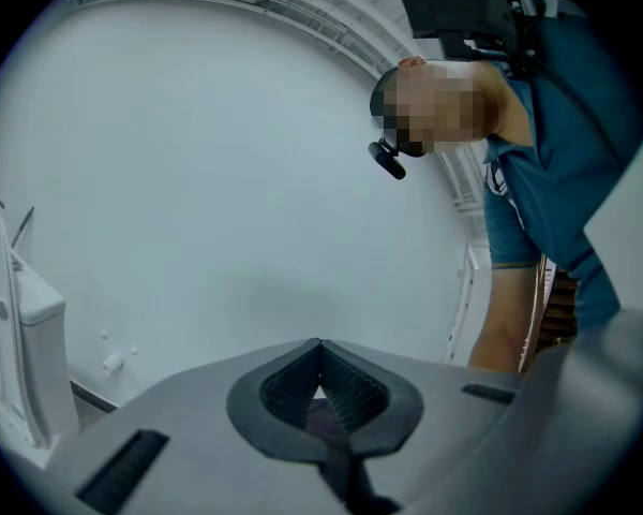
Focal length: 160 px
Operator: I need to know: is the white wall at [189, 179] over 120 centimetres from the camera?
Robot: no
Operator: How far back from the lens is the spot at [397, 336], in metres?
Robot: I'd estimate 1.102 metres.
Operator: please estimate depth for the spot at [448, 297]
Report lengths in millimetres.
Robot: Looks like 1648 millimetres.
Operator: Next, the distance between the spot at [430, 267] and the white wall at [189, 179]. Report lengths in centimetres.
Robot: Somewhere around 175.8 centimetres.
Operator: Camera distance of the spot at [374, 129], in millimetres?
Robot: Roughly 947 millimetres.
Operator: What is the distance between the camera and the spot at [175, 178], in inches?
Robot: I'd estimate 17.9 inches.
